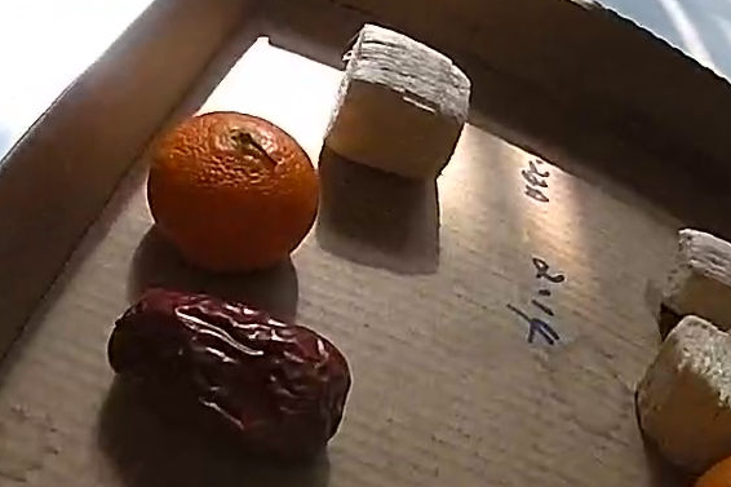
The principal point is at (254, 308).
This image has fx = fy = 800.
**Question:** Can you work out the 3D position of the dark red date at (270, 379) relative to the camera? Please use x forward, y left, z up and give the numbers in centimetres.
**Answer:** [13.5, -0.2, -1.1]

